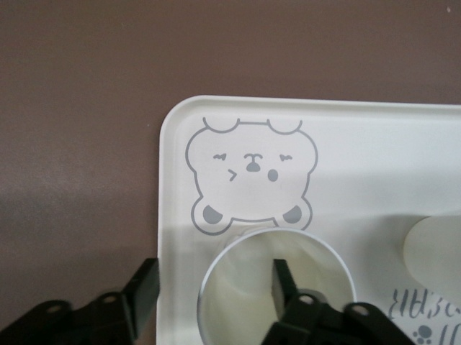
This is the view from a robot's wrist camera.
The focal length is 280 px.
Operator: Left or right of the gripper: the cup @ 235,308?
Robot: Right
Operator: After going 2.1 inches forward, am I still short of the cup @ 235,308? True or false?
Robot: False
